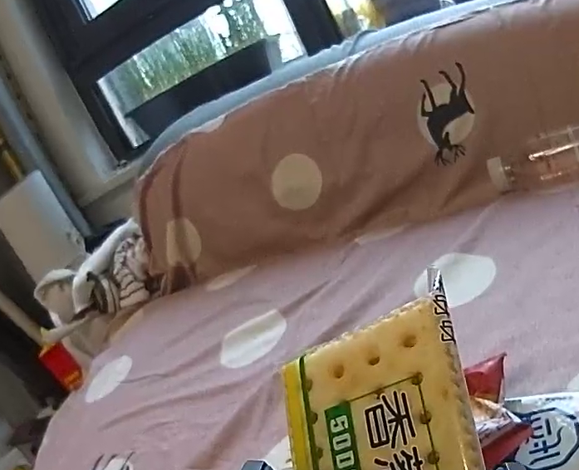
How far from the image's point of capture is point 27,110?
4.189 ft

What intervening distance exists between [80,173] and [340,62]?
96.5cm

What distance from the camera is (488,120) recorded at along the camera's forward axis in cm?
53.4

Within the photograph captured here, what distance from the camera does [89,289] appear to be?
71.7cm

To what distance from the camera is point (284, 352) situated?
428mm

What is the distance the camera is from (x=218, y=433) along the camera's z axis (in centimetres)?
37.1

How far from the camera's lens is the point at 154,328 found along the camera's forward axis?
0.605m

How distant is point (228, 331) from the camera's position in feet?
1.656

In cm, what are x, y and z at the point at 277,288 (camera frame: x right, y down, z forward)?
(-1.2, 5.6, 53.9)

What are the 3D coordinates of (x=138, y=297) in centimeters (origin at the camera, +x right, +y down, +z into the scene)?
(-22.5, 8.4, 73.4)

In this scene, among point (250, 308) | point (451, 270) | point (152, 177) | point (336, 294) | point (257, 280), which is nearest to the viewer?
point (451, 270)

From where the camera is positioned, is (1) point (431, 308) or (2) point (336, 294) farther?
(2) point (336, 294)

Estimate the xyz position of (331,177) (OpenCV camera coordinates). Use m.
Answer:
(0.049, -0.071, 0.626)

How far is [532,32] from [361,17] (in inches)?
31.14

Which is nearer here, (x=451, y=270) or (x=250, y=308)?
(x=451, y=270)

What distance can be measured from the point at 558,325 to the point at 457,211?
0.781 feet

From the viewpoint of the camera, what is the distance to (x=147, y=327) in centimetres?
62.1

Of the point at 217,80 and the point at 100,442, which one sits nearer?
the point at 100,442

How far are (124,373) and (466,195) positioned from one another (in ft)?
1.421

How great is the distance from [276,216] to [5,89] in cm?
100.7

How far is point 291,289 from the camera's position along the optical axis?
526 mm

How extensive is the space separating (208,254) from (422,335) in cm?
60.9

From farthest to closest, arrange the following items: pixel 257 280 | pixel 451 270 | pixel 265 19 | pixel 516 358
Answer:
1. pixel 265 19
2. pixel 257 280
3. pixel 451 270
4. pixel 516 358
